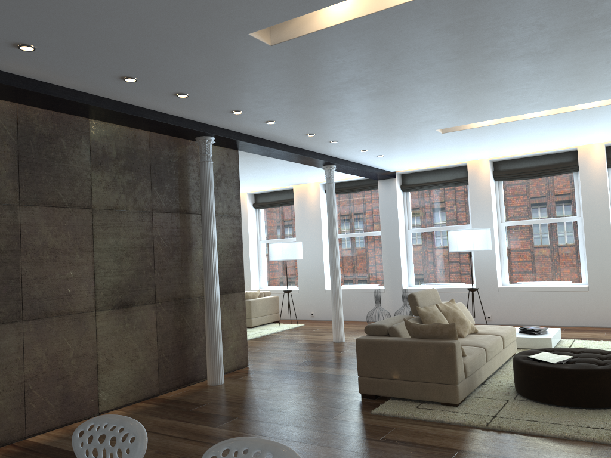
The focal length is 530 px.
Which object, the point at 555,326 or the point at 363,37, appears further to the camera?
the point at 555,326

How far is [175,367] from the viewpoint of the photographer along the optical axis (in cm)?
596

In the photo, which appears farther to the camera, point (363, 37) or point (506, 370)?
point (506, 370)

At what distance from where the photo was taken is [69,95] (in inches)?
181

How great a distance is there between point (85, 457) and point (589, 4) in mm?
3915

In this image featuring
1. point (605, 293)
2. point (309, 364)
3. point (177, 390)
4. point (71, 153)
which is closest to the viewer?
point (71, 153)

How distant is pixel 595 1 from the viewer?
3470mm

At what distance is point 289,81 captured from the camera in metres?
4.75

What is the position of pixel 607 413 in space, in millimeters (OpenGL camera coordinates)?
(2460, -1506, -4316)

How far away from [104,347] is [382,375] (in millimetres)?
2733

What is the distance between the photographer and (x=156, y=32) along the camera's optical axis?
11.8 ft

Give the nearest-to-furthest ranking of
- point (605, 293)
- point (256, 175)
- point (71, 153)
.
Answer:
point (71, 153) < point (605, 293) < point (256, 175)

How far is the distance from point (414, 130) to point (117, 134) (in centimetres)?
370

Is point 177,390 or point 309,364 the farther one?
point 309,364

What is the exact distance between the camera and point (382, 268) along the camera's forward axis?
11133 mm

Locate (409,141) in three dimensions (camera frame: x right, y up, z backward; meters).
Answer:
(1.50, 1.26, -7.60)

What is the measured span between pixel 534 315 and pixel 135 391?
22.5ft

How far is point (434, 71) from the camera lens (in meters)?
4.69

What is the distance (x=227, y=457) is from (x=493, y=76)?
4.30m

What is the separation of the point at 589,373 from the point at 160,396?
4.20 m

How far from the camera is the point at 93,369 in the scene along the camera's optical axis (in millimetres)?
5096

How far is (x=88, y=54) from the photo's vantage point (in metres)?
3.90

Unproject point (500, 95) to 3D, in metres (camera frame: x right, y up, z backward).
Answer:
(2.05, 1.40, -5.54)
